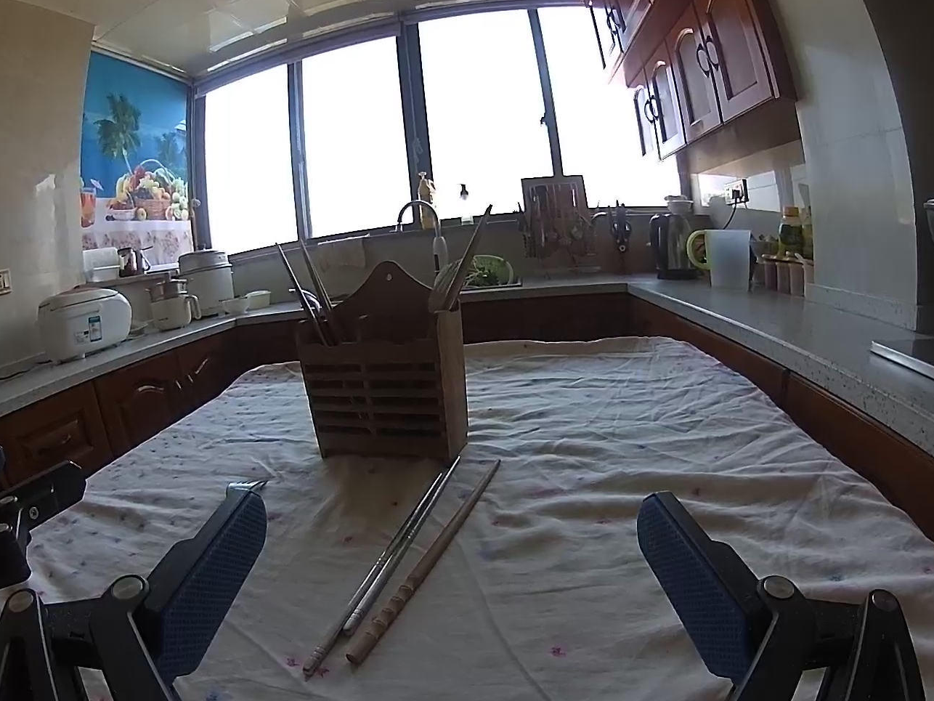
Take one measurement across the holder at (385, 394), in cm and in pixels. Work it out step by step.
Actual size: about 19.3 cm
Edge pixels: (379, 456), (385, 261)
Size in pixels = sqrt((385 - 379)^2 + (456 - 261)^2) = 195 px
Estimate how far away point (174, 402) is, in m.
1.238
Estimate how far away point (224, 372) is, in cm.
151.5
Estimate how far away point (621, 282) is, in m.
1.342
